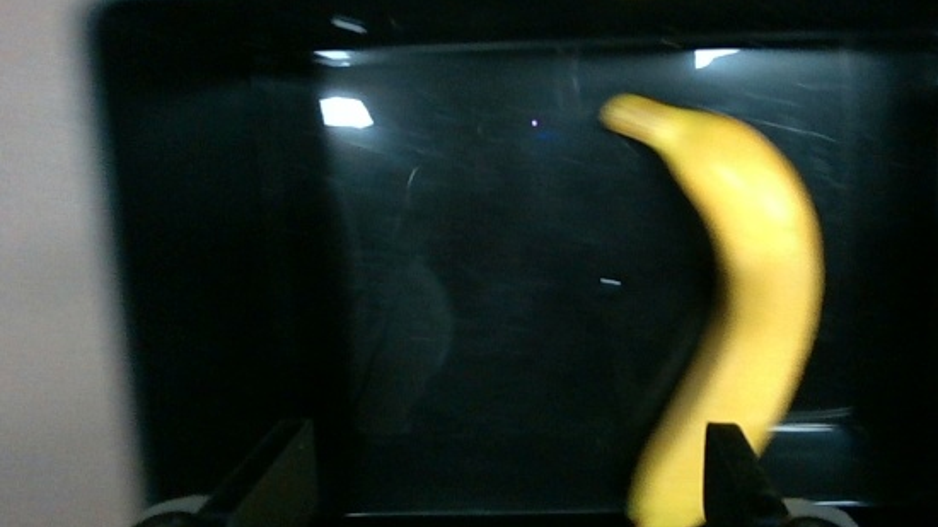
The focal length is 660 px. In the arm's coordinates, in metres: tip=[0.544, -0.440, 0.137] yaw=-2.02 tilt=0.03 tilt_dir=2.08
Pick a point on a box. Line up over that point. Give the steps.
Box: at (205, 219)
Where the gripper would land: (533, 313)
Offset right in the picture ~ -0.119 m
Offset up in the picture ~ 0.051 m
Picture right, in the arm's axes = (cos(yaw), sin(yaw)) = (cos(-2.02), sin(-2.02)) = (-0.434, -0.901)
Picture up, in the arm's axes = (-sin(yaw), cos(yaw)) = (0.901, -0.434)
Move = offset right * picture right + offset up * picture up = -0.119 * (-0.434, -0.901) + 0.051 * (0.901, -0.434) = (0.098, 0.085) m
New position = tip + move = (0.544, -0.440) + (0.098, 0.085) = (0.642, -0.355) m
Distance to move = sqrt(0.098**2 + 0.085**2) = 0.130 m
Lined up to begin with (within 0.02 m)? 0.130 >= 0.02, so no
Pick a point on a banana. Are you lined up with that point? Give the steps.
Banana: at (735, 287)
Where the gripper would land: (533, 313)
Offset right in the picture ~ 0.081 m
Offset up in the picture ~ 0.019 m
Picture right, in the arm's axes = (cos(yaw), sin(yaw)) = (cos(-2.02), sin(-2.02)) = (-0.434, -0.901)
Picture up, in the arm's axes = (-sin(yaw), cos(yaw)) = (0.901, -0.434)
Move = offset right * picture right + offset up * picture up = 0.081 * (-0.434, -0.901) + 0.019 * (0.901, -0.434) = (-0.018, -0.081) m
New position = tip + move = (0.544, -0.440) + (-0.018, -0.081) = (0.526, -0.521) m
Distance to move = sqrt((-0.018)**2 + (-0.081)**2) = 0.083 m
Lined up (within 0.02 m)? 0.083 >= 0.02, so no
